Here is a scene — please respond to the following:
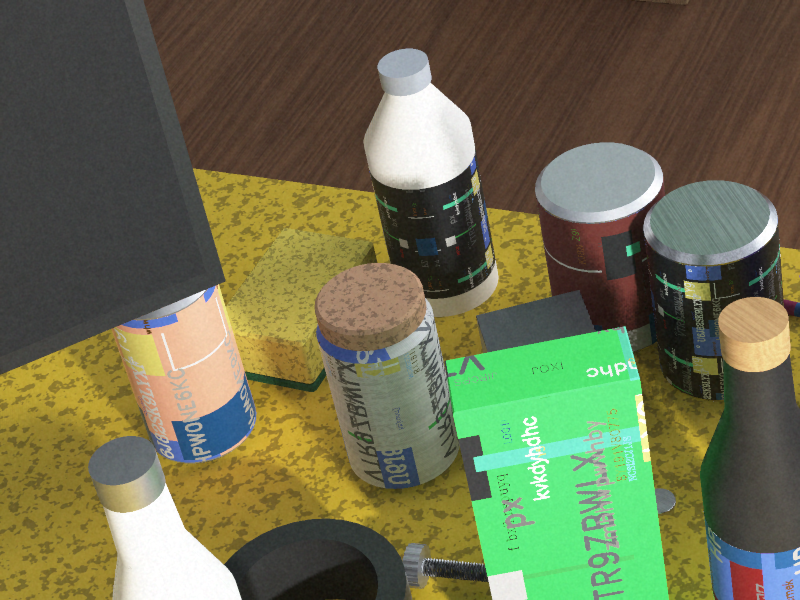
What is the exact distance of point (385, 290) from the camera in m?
1.118

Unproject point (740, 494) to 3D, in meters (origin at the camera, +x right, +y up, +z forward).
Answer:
(0.153, -0.087, 0.924)

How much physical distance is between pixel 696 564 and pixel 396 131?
310mm

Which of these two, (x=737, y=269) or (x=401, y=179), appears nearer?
(x=737, y=269)

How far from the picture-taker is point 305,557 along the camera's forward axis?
1.097 metres

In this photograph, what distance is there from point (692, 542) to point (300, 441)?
0.249 m

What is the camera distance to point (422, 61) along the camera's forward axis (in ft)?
3.932

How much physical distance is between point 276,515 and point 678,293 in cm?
26.1

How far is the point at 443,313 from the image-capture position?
4.204 ft

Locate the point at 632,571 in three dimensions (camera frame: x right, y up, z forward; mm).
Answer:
(116, -135, 1021)

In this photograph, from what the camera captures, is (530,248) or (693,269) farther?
(530,248)

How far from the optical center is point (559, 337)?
115.6 cm

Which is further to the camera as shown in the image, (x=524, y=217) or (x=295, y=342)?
(x=524, y=217)

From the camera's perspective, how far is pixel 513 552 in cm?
100.4

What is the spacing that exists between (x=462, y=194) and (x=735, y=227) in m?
0.182

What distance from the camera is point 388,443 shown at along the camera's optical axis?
1.143 m

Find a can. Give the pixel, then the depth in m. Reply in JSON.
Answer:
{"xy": [188, 378], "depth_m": 1.172}

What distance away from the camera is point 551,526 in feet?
3.265
